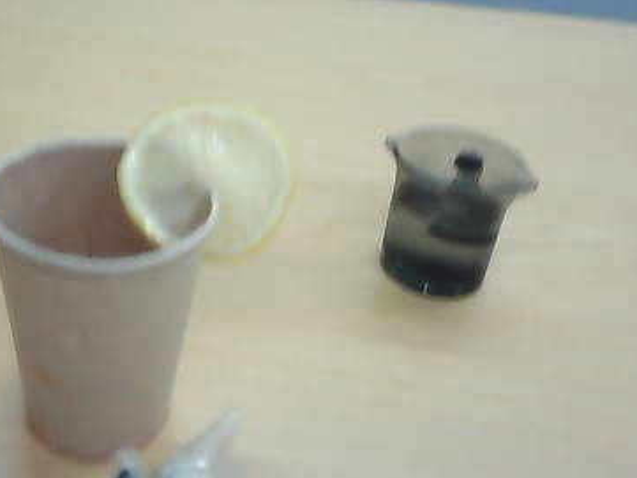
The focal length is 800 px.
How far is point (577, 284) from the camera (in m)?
0.389
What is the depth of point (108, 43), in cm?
59.8
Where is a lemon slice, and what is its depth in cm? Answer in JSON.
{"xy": [209, 182], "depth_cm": 26.8}
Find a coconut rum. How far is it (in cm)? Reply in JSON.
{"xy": [438, 267], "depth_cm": 36.4}
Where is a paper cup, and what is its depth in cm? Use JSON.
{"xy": [96, 297], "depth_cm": 24.1}
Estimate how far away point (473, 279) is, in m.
0.371
